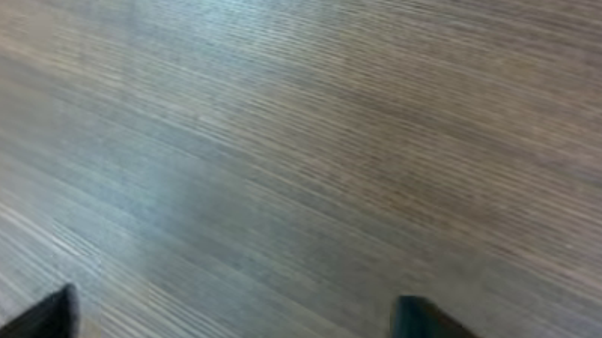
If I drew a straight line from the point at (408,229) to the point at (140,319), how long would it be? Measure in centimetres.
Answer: approximately 22.3 centimetres
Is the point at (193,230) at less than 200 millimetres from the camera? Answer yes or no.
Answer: no
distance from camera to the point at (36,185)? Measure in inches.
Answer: approximately 15.0 inches
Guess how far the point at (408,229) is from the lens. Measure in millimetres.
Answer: approximately 276 millimetres
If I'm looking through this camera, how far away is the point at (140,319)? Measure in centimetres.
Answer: approximately 37.3 centimetres
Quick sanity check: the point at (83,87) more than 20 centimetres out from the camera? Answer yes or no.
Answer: yes
